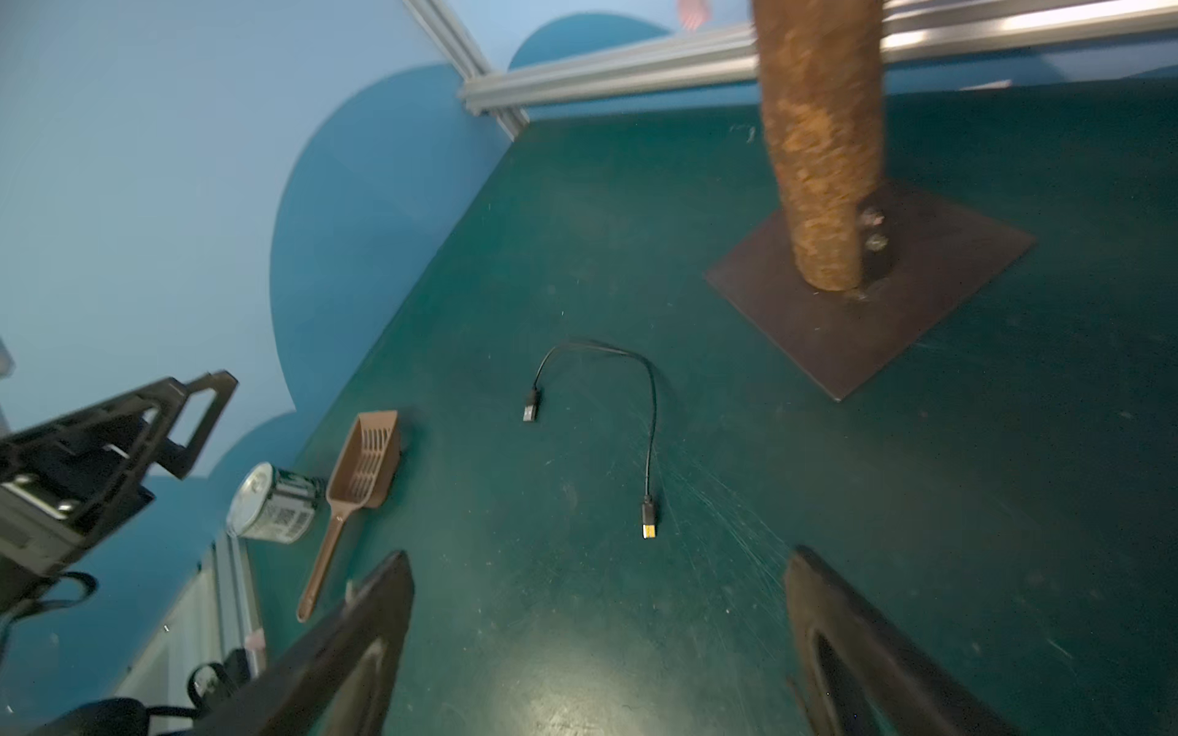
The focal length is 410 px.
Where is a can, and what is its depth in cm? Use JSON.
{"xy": [276, 502], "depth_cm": 47.1}
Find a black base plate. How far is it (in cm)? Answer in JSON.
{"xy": [840, 333], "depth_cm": 27.5}
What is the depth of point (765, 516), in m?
0.252
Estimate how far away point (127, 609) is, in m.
0.559
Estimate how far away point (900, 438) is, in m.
0.235
